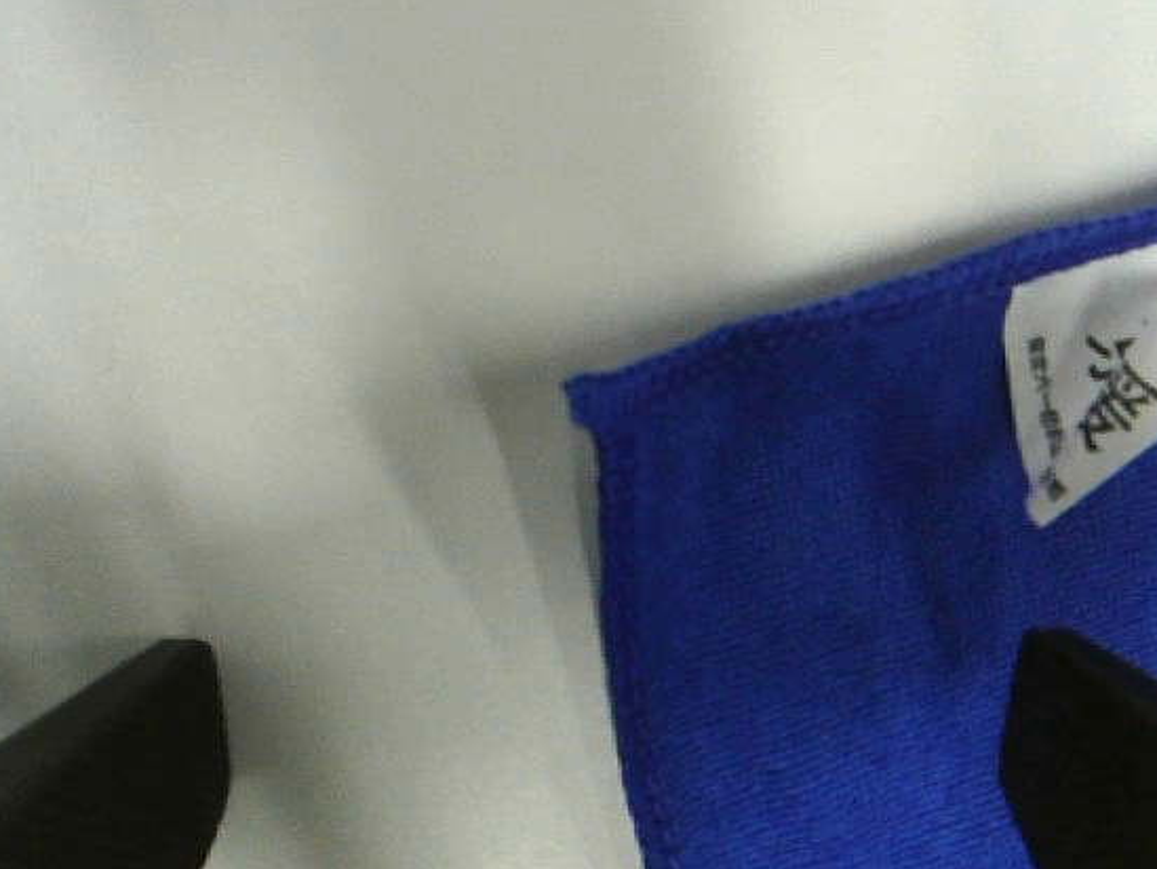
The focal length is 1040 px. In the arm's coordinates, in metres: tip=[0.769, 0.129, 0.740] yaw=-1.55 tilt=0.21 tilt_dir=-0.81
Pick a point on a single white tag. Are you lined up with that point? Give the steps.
Single white tag: pixel (1107, 380)
Where the gripper would land: (598, 669)
Error right in the image ≈ 0.057 m
Error up in the image ≈ 0.038 m
Image right, in the arm's axes = (cos(yaw), sin(yaw)) = (cos(-1.55), sin(-1.55)) = (0.021, -1.000)
Image up, in the arm's axes = (-sin(yaw), cos(yaw)) = (1.000, 0.021)
Move = error right * image right + error up * image up = 0.057 * (0.021, -1.000) + 0.038 * (1.000, 0.021) = (0.039, -0.056) m
New position = tip + move = (0.769, 0.129) + (0.039, -0.056) = (0.808, 0.073) m
Length of the move = sqrt(0.039^2 + (-0.056)^2) = 0.068 m
Lined up (within 0.02 m)? 0.068 >= 0.02, so no
